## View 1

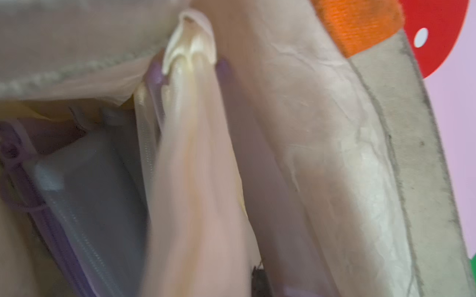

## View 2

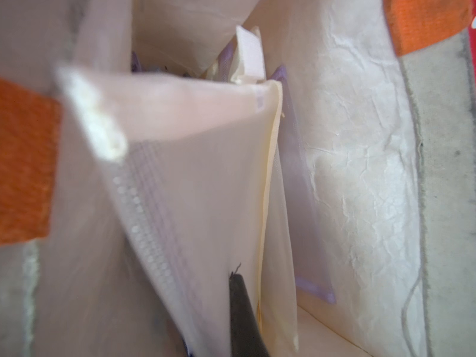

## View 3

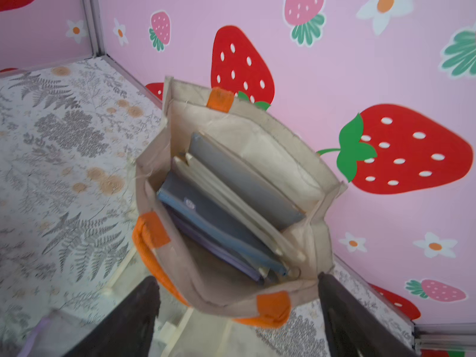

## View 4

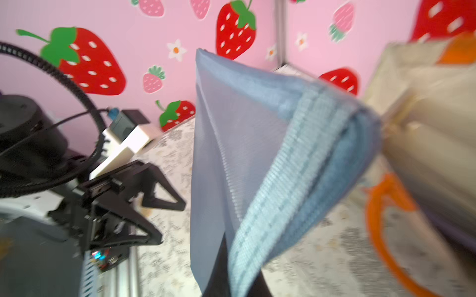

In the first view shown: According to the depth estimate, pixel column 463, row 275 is 15 cm from the camera.
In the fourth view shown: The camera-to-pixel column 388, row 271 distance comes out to 28 cm.
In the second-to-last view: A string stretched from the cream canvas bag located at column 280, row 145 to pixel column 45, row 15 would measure 68 cm.
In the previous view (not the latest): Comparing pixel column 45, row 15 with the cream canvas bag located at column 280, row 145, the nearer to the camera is the cream canvas bag located at column 280, row 145.
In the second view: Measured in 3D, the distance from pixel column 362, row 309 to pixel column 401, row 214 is 8 cm.
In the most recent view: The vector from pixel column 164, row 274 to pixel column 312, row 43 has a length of 77 cm.
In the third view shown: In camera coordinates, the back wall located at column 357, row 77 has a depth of 32 cm.
